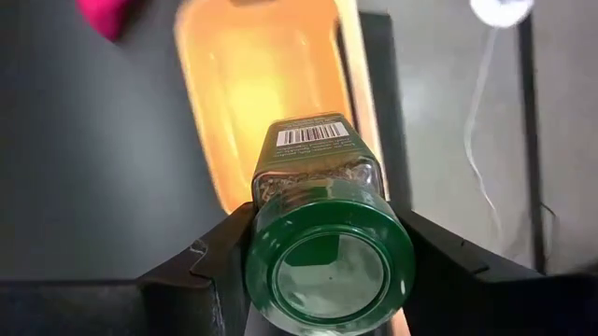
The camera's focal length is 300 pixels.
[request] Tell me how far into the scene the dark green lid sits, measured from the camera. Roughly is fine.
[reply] Somewhere near 7 centimetres.
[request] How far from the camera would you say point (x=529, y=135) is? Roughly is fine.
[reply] About 130 centimetres from the camera.
